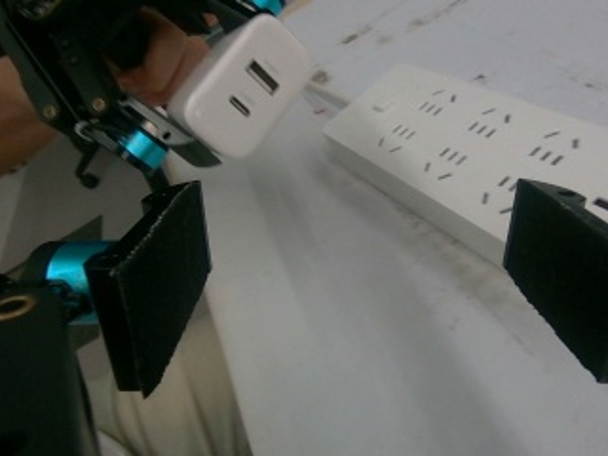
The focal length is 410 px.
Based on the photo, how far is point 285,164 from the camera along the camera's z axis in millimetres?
347

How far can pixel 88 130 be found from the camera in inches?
6.85

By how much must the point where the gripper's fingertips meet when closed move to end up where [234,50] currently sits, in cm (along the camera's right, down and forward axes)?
(-3.7, -6.5, 2.5)

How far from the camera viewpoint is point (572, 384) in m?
0.17

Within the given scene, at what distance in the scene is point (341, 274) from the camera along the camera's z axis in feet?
0.84

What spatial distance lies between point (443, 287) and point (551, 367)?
64 millimetres

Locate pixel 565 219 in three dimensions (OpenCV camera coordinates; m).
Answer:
(0.057, -0.002, 0.086)

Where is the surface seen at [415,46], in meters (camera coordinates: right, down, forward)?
(0.102, -0.167, 0.373)

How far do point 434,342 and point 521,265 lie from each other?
11.3 cm

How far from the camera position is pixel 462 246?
234mm

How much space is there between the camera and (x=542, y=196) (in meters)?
0.09

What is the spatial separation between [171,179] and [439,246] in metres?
0.27

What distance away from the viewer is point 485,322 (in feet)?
0.67

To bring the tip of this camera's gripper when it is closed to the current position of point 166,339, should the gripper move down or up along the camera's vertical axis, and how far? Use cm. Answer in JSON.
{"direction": "down", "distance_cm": 1.7}

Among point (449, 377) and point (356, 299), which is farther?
point (356, 299)

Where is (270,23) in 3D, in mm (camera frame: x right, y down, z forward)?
(-11, -69, 139)

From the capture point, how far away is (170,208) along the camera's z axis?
0.310 ft

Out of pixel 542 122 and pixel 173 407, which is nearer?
pixel 542 122

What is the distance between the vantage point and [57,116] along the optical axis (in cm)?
17.3

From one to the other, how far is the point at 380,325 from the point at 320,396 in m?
0.05

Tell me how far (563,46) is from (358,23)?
0.22 m

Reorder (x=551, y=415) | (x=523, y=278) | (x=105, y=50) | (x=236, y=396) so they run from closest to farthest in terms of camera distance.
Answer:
(x=523, y=278) < (x=551, y=415) < (x=105, y=50) < (x=236, y=396)

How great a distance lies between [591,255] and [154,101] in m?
0.23

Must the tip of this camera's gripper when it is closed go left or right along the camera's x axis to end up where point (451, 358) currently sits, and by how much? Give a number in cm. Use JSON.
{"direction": "right", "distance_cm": 5.8}

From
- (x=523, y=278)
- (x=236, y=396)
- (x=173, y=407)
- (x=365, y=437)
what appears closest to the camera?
(x=523, y=278)

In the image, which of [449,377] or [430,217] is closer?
[449,377]

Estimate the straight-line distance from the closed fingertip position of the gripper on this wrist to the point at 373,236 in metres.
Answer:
0.15
